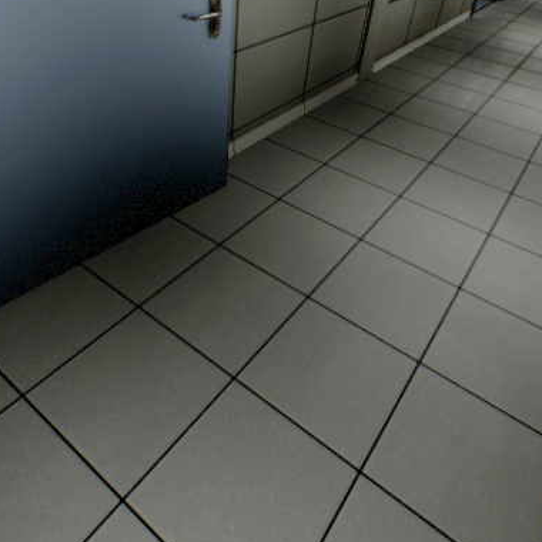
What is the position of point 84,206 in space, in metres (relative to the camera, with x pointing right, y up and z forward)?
(-0.75, 0.27, 1.81)

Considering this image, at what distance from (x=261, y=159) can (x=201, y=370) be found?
1.51 meters

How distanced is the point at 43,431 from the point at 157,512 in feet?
1.47

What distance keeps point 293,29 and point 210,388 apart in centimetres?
217

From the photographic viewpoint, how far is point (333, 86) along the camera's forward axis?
11.3 feet

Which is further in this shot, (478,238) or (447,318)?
(478,238)

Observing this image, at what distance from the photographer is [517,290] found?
2.16m

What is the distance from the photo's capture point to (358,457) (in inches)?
61.1

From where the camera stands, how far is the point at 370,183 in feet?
8.80

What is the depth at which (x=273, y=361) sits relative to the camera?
5.79 ft

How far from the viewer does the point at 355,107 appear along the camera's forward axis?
343 centimetres

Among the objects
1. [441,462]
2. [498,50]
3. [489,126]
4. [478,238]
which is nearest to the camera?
[441,462]

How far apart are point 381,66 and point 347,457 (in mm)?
3650

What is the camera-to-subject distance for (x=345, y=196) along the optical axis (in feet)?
8.42

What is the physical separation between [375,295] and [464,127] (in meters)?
2.01

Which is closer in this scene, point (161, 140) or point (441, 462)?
point (441, 462)

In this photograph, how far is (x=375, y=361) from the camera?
5.94 feet

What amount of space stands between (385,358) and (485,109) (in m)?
2.77

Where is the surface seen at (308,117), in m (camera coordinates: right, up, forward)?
(0.28, 1.14, 3.24)

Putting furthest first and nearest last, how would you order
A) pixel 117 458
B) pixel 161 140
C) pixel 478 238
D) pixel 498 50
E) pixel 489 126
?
pixel 498 50
pixel 489 126
pixel 478 238
pixel 161 140
pixel 117 458

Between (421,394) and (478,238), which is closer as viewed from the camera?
(421,394)

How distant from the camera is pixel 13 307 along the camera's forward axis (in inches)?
71.5

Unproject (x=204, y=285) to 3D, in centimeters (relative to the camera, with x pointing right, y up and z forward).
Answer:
(-29, -5, 199)
